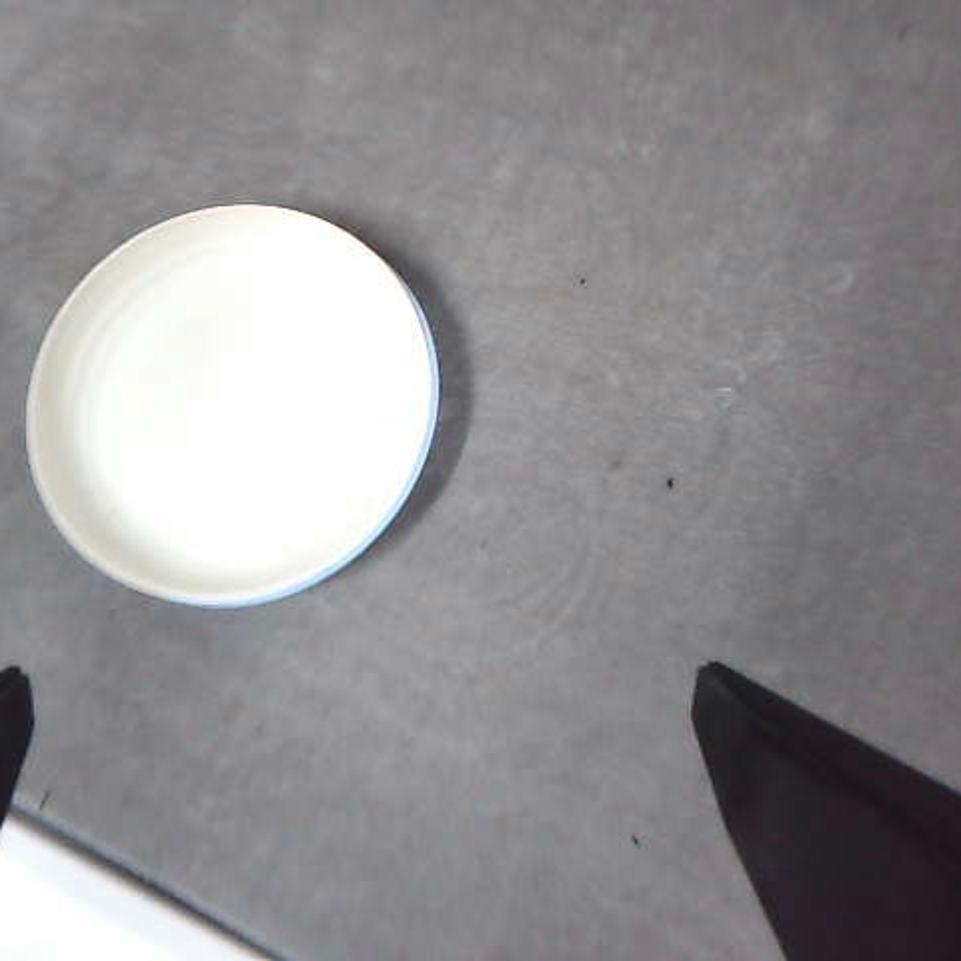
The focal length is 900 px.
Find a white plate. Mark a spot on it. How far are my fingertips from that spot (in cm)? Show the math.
Where the fingertips would meet: at (369, 694), depth ≈ 12.3 cm
White plate: at (233, 399), depth ≈ 45.7 cm
Forward = object depth - fingertip depth = 45.7 - 12.3 = 33.4 cm
Right of the fingertips ≈ -6.7 cm
Down from the fingertips ≈ -6.9 cm
Straight-line distance = √(forward² + right² + down²) = √(33.4² + (-6.7)² + (-6.9)²) = 34.8 cm
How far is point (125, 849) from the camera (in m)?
0.423
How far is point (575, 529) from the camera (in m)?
0.401
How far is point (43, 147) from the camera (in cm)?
55.1
